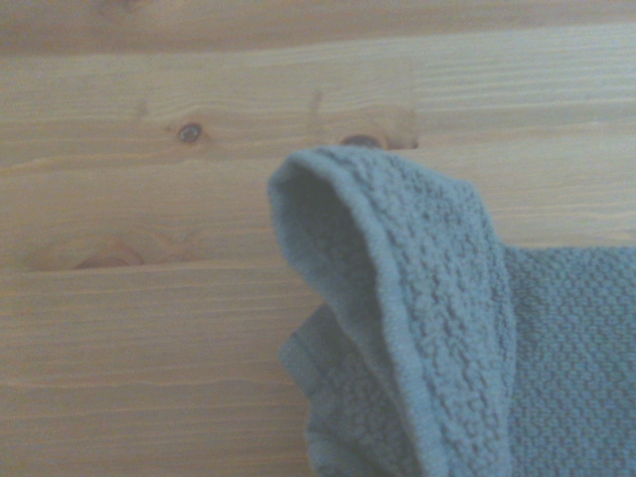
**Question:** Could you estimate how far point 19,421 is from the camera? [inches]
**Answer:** Approx. 10.1 inches.

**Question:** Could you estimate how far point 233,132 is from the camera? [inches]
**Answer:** Approx. 11.6 inches.

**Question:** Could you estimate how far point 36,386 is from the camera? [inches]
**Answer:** Approx. 10.3 inches.

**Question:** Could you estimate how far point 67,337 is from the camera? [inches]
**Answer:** Approx. 10.5 inches.

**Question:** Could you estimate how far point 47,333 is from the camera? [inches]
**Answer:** Approx. 10.5 inches.

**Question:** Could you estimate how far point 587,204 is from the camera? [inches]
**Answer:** Approx. 11.1 inches.

